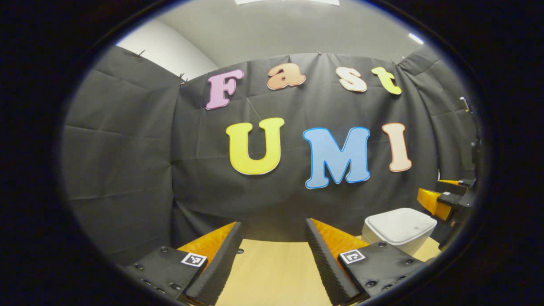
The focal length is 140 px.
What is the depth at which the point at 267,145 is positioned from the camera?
2.020ft

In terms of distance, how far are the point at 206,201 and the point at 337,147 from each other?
0.726 meters

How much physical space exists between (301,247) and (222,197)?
0.469m

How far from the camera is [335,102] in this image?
563 mm

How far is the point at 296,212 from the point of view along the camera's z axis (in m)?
0.571

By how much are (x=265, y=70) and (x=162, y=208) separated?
1097mm

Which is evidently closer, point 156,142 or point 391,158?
point 391,158

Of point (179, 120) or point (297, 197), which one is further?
point (179, 120)

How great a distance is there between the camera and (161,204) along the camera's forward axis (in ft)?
2.008

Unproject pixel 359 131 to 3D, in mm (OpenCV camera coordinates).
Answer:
(368, -107, 515)

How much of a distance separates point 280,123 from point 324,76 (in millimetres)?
374

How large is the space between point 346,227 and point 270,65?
101.4 centimetres

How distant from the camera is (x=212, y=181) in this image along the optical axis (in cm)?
67.6

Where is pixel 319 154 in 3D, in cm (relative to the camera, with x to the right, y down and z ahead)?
(19.6, 0.7, 56.0)

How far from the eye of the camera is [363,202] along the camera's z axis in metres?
0.480

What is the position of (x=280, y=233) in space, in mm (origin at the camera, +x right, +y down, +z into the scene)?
(41, 428, 571)

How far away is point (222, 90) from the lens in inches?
28.02

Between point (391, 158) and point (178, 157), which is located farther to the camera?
point (178, 157)

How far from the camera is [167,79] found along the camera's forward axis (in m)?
0.667

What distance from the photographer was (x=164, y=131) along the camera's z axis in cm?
71.5

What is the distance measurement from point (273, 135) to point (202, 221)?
694 millimetres
